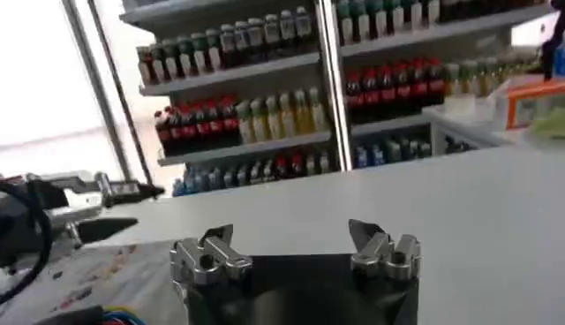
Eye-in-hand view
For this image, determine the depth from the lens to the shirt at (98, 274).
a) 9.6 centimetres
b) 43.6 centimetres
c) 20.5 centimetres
b
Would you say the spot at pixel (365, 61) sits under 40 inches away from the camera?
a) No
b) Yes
a
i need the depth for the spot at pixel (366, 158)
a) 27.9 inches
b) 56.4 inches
b
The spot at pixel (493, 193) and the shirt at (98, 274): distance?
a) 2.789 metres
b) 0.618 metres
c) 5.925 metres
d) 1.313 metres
b
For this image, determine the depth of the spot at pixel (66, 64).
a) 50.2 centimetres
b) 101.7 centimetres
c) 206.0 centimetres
c
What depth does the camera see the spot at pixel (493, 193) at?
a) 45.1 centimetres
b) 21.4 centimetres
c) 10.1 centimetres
a
